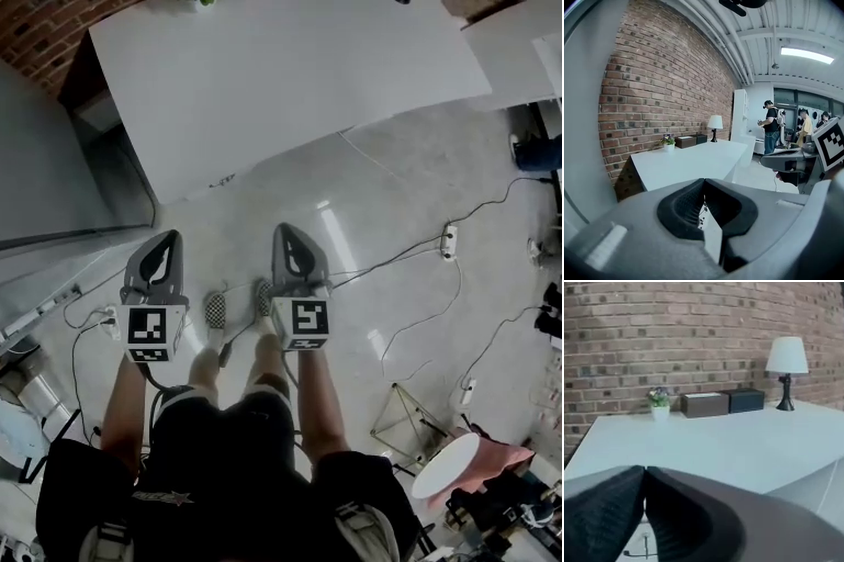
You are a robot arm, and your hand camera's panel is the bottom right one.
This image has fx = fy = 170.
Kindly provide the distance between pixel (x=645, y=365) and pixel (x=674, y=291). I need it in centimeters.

Roughly 41.5 cm

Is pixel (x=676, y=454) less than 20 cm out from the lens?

Nope

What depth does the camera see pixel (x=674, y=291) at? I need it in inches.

Roughly 27.6 in

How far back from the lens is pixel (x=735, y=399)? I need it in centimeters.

Roughly 86.5 cm

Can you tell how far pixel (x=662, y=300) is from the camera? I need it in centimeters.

Roughly 69.2 cm

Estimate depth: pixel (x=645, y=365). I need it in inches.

Roughly 30.0 in

